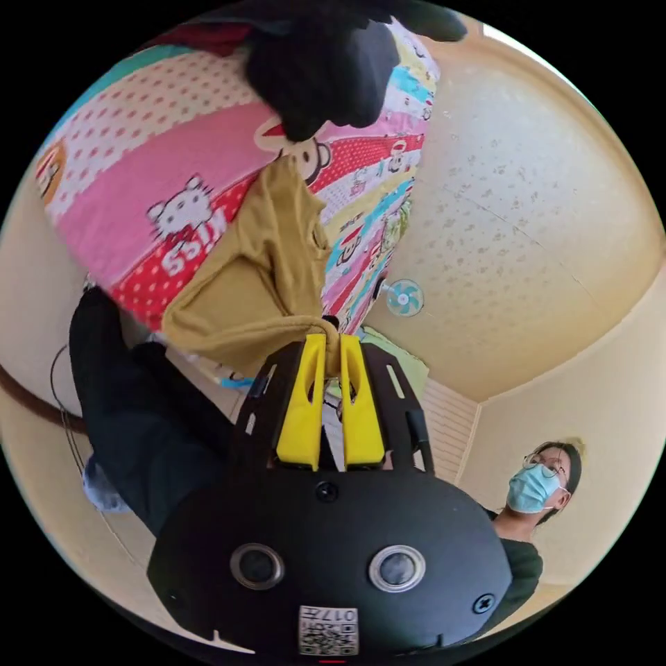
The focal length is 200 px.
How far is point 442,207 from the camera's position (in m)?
1.164

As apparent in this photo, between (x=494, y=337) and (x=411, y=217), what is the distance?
157.6cm

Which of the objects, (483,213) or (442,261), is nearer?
(483,213)

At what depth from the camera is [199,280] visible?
22.2cm

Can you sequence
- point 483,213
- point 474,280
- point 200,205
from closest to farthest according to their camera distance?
1. point 200,205
2. point 483,213
3. point 474,280

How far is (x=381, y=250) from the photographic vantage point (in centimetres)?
127.9

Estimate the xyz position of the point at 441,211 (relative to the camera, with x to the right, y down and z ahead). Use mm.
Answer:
(810, -999, 1192)

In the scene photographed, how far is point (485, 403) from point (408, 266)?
2.701 m

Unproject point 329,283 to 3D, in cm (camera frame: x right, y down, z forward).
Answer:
(-2.9, -22.5, 75.8)

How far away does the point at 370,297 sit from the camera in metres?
1.703

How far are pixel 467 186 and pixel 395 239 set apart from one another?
0.707m

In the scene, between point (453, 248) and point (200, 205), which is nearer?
point (200, 205)

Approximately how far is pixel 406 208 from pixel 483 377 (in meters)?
2.472

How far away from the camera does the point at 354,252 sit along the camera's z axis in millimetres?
832

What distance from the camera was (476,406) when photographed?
2852 mm

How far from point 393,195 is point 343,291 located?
0.659 meters

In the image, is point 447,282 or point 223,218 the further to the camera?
point 447,282

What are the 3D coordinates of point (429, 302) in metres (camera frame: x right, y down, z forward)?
(0.998, -0.401, 1.948)

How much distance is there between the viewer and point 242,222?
0.785 feet

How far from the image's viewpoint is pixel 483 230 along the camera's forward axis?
111.6cm

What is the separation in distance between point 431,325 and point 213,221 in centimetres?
235.2

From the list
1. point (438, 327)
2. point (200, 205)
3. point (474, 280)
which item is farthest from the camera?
point (438, 327)

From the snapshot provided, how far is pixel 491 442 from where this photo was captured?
2.008 meters
